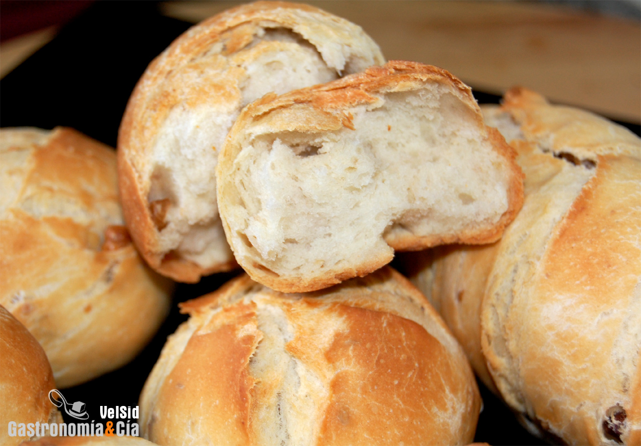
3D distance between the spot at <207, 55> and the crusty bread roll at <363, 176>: 52 mm
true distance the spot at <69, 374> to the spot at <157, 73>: 84 mm
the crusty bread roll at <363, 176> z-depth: 195 mm
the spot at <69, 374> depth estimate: 228 mm
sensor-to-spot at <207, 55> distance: 212 mm
